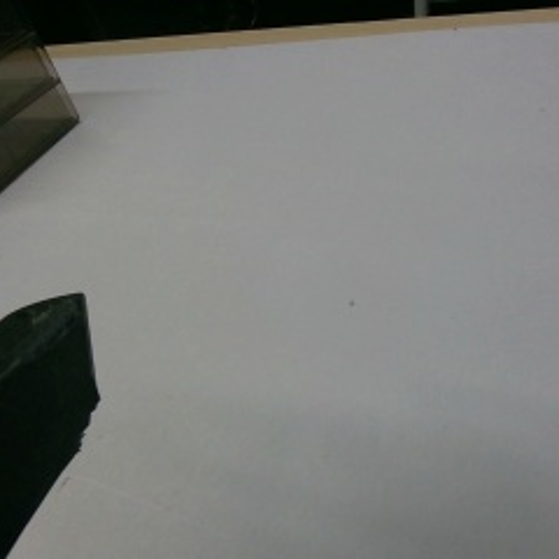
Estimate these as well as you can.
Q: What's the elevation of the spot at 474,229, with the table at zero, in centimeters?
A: 0.0 centimetres.
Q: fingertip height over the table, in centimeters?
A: 7.1 centimetres.
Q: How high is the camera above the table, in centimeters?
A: 15.5 centimetres.
